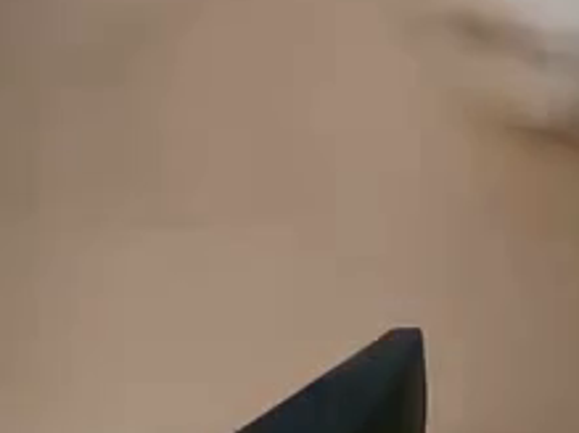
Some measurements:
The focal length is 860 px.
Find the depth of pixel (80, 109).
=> 20.6 centimetres.
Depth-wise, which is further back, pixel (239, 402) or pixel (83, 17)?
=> Pixel (83, 17).
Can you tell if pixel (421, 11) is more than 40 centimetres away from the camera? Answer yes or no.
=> No.
